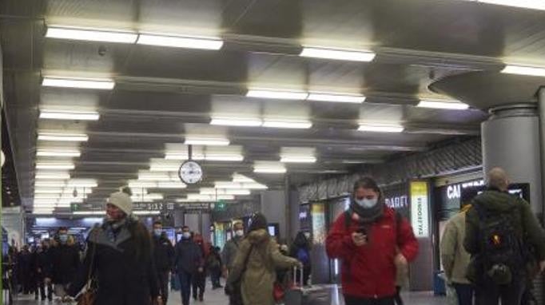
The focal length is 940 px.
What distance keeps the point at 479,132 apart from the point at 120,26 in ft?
41.3

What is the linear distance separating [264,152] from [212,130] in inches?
214

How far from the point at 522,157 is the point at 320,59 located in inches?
162

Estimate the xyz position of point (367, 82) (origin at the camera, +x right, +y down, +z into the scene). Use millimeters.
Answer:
(1639, -1209, 16350)

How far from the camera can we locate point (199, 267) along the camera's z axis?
20.5 m

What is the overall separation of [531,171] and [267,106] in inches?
211

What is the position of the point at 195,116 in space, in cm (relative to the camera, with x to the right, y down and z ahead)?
(-154, -73, 1896)

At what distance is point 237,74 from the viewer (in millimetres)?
15277

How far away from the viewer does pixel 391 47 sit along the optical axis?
44.5 ft

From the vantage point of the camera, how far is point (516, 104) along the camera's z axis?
1596 centimetres

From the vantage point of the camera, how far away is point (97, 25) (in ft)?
38.9

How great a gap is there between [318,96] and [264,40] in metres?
4.27

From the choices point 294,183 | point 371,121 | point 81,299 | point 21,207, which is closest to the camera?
point 81,299

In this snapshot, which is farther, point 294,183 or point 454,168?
point 294,183

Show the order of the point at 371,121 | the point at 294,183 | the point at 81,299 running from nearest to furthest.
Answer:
the point at 81,299
the point at 371,121
the point at 294,183

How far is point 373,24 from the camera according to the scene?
1221cm

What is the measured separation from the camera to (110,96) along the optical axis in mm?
16780

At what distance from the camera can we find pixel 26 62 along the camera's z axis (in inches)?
549

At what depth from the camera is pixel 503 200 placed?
7.02 meters

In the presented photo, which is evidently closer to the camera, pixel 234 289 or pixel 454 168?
pixel 234 289

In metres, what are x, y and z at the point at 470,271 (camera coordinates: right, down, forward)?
(1.48, 0.89, 7.07)

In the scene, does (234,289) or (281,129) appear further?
(281,129)

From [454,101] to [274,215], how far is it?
19303mm
